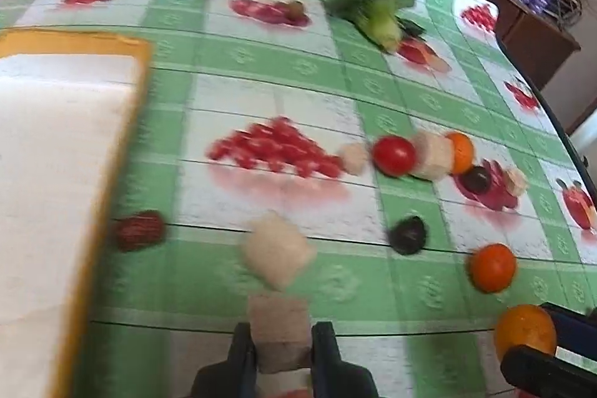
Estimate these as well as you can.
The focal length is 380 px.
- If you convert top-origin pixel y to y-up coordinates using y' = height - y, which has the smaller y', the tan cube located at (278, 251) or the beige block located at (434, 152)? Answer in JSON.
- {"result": "the tan cube"}
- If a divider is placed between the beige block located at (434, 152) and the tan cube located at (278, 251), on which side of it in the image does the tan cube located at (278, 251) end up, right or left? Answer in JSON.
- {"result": "left"}
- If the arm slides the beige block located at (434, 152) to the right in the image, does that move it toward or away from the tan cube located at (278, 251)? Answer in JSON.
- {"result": "away from"}
